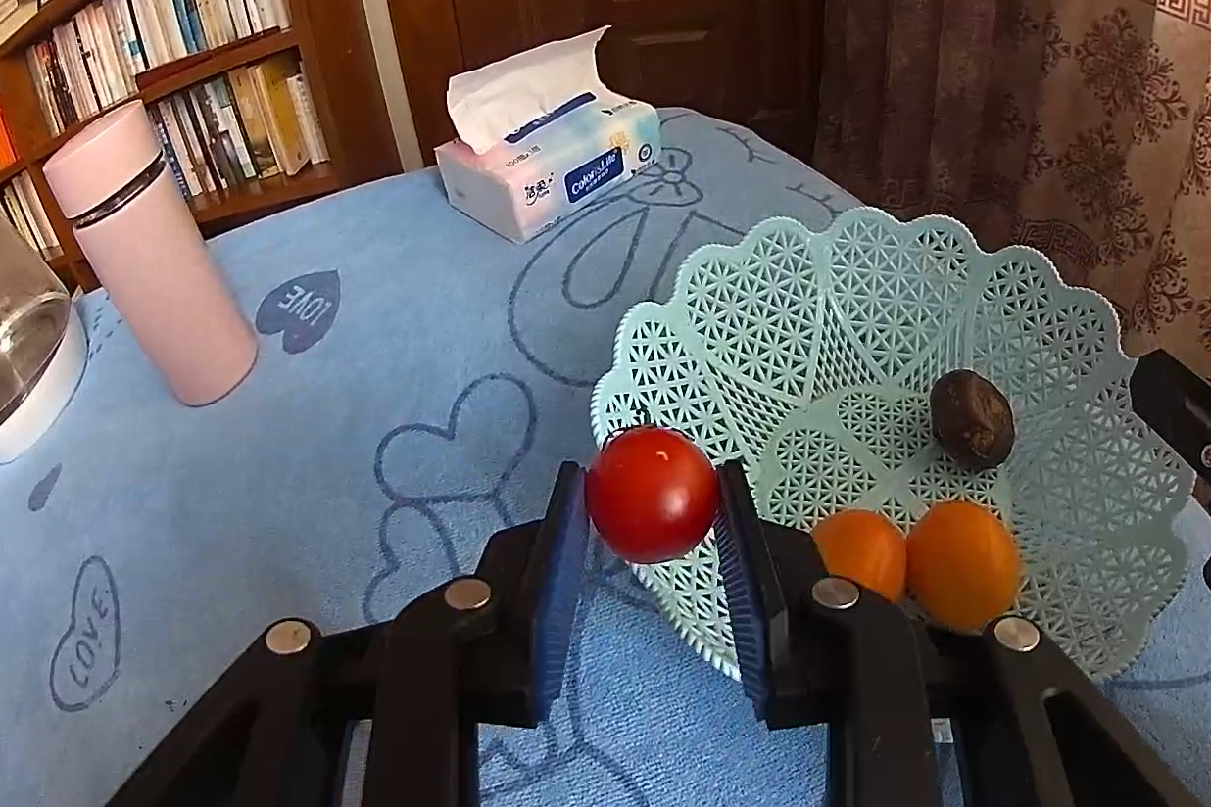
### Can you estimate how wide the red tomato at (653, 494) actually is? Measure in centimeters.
Roughly 2.5 cm.

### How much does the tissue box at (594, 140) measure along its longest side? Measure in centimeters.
Probably 15.0 cm.

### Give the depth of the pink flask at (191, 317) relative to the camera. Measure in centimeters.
It's 24.6 cm away.

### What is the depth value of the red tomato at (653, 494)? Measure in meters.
Around 0.106 m.

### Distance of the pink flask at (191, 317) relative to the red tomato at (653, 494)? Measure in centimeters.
Somewhere around 27.8 cm.

